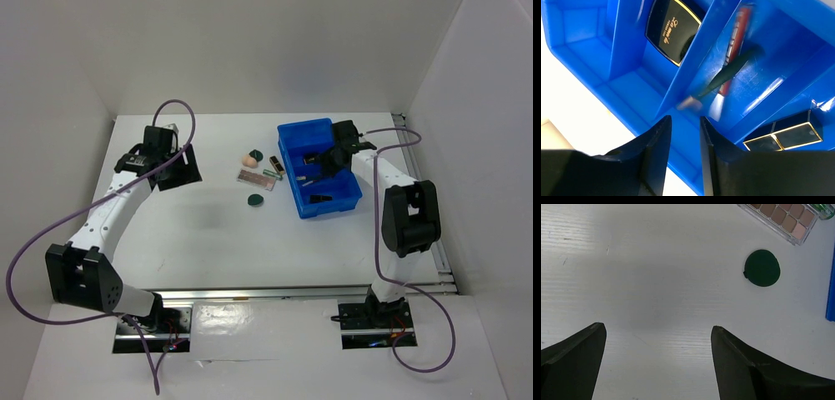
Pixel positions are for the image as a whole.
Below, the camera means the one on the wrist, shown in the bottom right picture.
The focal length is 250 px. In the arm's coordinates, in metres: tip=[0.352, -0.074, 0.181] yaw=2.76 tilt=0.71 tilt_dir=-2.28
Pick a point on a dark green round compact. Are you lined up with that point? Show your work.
Dark green round compact: pixel (762, 267)
Going straight down, the gripper lands at: (626, 287)
Error right in the picture ~ 0.189 m
Error up in the picture ~ 0.024 m
Picture right, in the arm's axes = (cos(yaw), sin(yaw)) = (cos(2.76), sin(2.76)) = (-0.928, 0.372)
Picture up, in the arm's axes = (-sin(yaw), cos(yaw)) = (-0.372, -0.928)
Move = error right * picture right + error up * picture up = 0.189 * (-0.928, 0.372) + 0.024 * (-0.372, -0.928) = (-0.184, 0.048) m
Goal = tip + move = (0.352, -0.074) + (-0.184, 0.048) = (0.168, -0.026) m
Length of the move = sqrt((-0.184)**2 + 0.048**2) = 0.190 m
Lined up (within 0.02 m)? 0.190 >= 0.02, so no
